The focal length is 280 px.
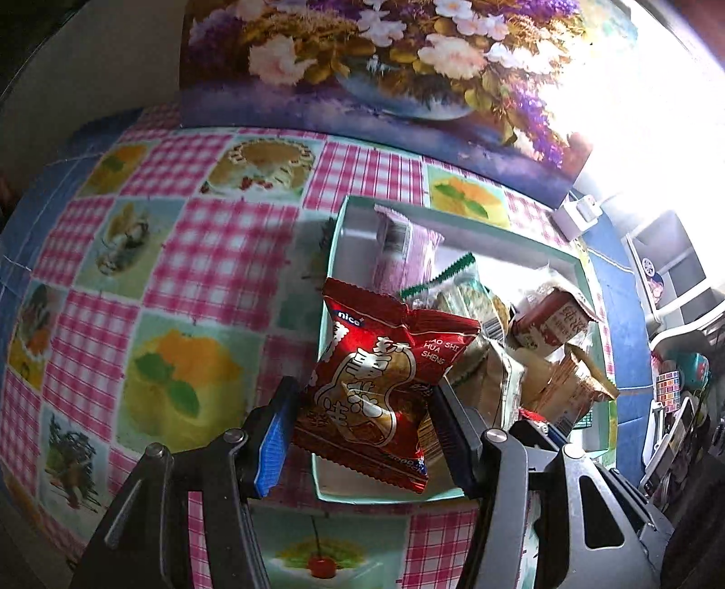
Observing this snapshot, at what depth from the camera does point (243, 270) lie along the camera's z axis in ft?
0.702

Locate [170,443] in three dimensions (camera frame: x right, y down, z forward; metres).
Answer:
(-0.140, 0.097, 0.152)

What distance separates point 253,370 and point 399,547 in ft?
0.574

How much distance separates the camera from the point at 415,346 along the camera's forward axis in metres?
0.097

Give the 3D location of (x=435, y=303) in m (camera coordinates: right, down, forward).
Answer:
(0.048, -0.005, 0.175)

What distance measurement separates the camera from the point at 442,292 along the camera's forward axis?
179 millimetres

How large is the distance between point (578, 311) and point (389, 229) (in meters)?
0.170

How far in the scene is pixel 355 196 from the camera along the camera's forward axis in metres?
0.223

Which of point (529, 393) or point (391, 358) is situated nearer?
point (391, 358)

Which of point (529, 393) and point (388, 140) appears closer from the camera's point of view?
point (529, 393)

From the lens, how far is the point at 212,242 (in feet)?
0.718

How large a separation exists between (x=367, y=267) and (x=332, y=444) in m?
0.160

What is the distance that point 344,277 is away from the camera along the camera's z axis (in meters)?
0.223

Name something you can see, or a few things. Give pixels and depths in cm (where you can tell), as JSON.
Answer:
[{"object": "red peanut snack packet", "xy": [381, 376], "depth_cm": 9.1}, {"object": "pink wrapper", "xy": [403, 245], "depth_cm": 20.1}, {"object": "red carton", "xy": [551, 322], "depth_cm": 19.4}, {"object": "pink-checked tablecloth", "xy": [218, 254], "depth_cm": 21.5}, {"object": "flower painting", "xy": [385, 68]}, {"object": "teal box", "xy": [333, 254]}]

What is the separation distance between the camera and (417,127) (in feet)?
0.938

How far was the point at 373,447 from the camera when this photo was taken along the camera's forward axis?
9.4 cm

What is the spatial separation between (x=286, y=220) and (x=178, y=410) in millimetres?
186

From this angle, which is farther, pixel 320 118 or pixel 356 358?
pixel 320 118
